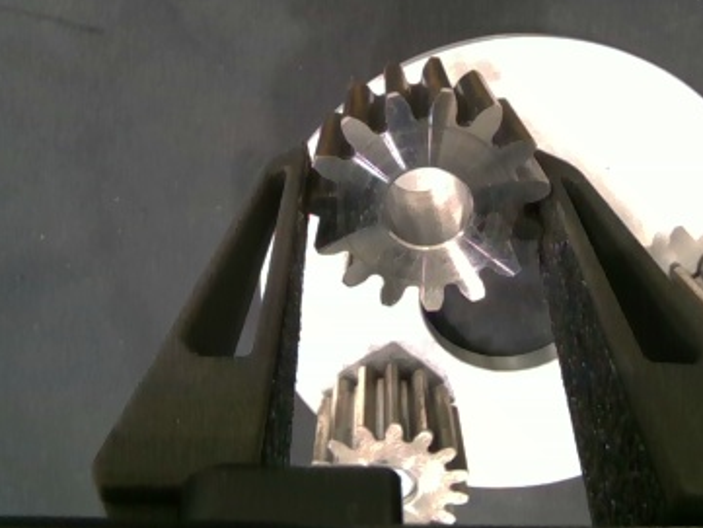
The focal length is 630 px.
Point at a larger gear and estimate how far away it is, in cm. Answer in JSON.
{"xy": [437, 180], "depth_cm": 10.6}
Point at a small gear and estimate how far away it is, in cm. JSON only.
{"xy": [419, 464], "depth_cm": 15.6}
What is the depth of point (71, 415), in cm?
19.6
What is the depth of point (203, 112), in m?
0.162
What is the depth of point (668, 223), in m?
0.166
